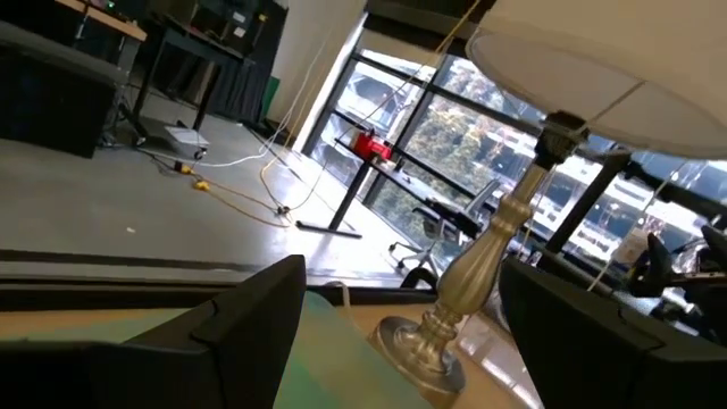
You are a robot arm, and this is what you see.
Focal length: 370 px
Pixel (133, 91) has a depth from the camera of 2882mm.
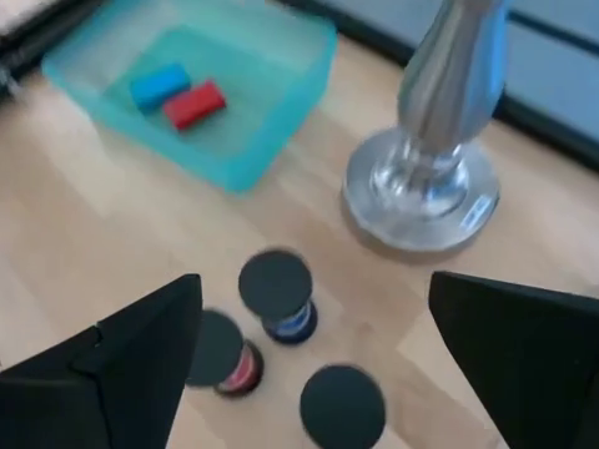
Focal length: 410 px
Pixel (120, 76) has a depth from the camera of 479mm.
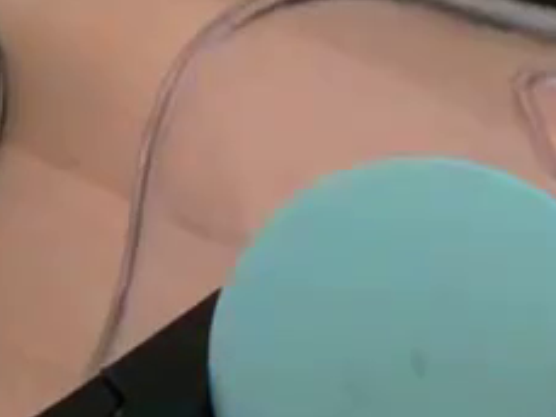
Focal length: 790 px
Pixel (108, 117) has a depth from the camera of 228mm.
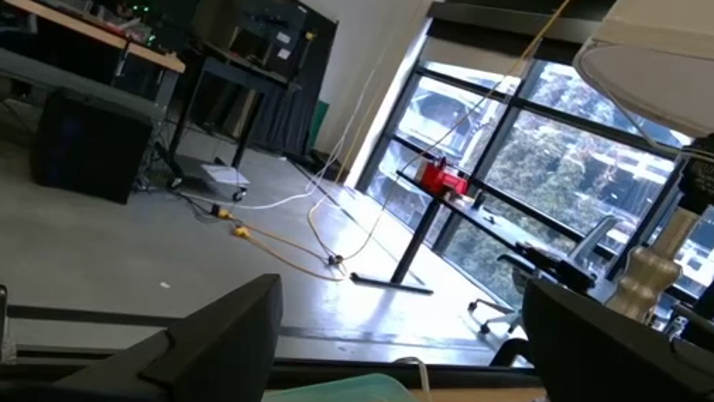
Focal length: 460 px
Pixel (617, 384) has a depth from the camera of 71mm.
